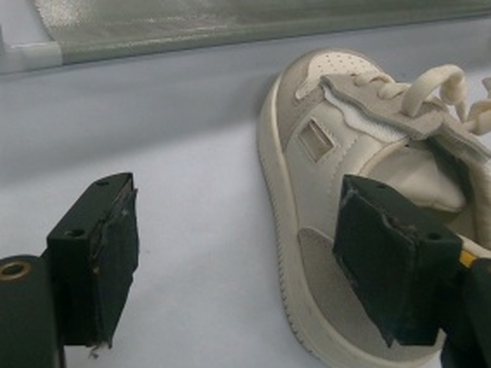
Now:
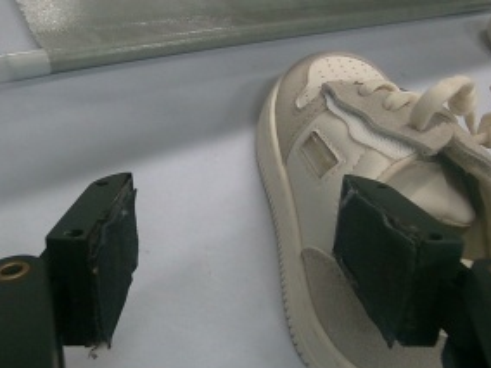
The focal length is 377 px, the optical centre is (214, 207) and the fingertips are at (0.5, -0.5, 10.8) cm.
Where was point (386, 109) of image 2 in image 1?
[380, 98]
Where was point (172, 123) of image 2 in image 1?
[176, 115]
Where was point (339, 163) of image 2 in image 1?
[334, 147]
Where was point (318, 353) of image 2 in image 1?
[320, 338]
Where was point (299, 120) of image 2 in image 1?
[298, 110]
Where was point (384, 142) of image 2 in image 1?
[377, 127]
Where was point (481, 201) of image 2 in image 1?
[471, 187]
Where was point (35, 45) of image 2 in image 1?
[48, 38]
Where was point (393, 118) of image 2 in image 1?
[386, 106]
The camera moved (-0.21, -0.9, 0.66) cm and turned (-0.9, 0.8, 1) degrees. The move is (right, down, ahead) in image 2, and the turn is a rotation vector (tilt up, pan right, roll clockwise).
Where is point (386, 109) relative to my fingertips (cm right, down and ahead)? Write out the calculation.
Match in image 1: (380, 98)
Lens distortion: small
Corrected for the turn = (380, 98) rotated by (0.9, -0.8, -1) degrees = (373, 89)
Parallax in y = 89 − 109 = -20 px
Pixels from centre = 89 − 207 = -118 px
Depth = (focal length × move down − pixels from centre × move ahead) / parallax = (377 × (-0.9) − (-118) × 0.66) / (-20) = (-339.3 − (-77.88)) / (-20) = -261.42 / (-20) = 13.1 cm
Right of the camera = (x − centre x) × depth / focal length = (386 − 214) × 13.1 / 377 = 6.0 cm
Down from the camera = (y − centre y) × depth / focal length = (109 − 207) × 13.1 / 377 = -3.4 cm
Offset = (right, down, depth) − fingertips = (6.0, -3.4, 13.1) − (0.5, -0.5, 10.8) = (5.5, -2.9, 2.3) cm
Would closing now pinch that exact spot? no
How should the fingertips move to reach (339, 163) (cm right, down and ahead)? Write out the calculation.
Match in image 1: (334, 147)
Lens distortion: small
Corrected for the turn = (334, 147) rotated by (0.9, -0.8, -1) degrees = (327, 139)
Parallax in y = 139 − 163 = -24 px
Pixels from centre = 139 − 207 = -68 px
Depth = (focal length × move down − pixels from centre × move ahead) / parallax = (377 × (-0.9) − (-68) × 0.66) / (-24) = (-339.3 − (-44.88)) / (-24) = -294.42 / (-24) = 12.3 cm
Right of the camera = (x − centre x) × depth / focal length = (339 − 214) × 12.3 / 377 = 4.1 cm
Down from the camera = (y − centre y) × depth / focal length = (163 − 207) × 12.3 / 377 = -1.4 cm
Offset = (right, down, depth) − fingertips = (4.1, -1.4, 12.3) − (0.5, -0.5, 10.8) = (3.6, -0.9, 1.5) cm
Would closing now pinch that exact spot? no
